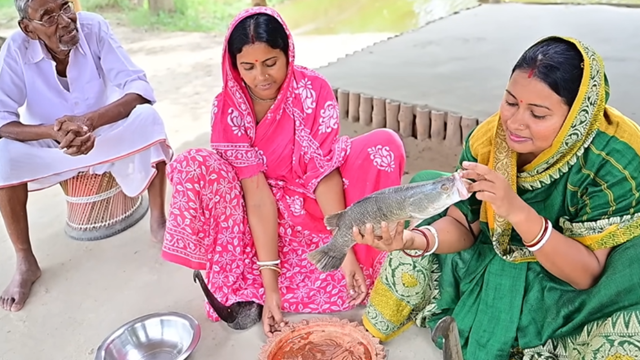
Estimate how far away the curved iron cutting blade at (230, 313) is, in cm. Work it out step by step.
Endpoints: (193, 277), (262, 314)
Physical span ≈ 32.3 cm
Span in pixels = √((262 - 193)² + (314 - 277)²) = 78 px
Focal length ≈ 560 px
Distance from the camera = focal length · physical span / span in pixels = 560 · 32.3 / 78 = 231.9 cm
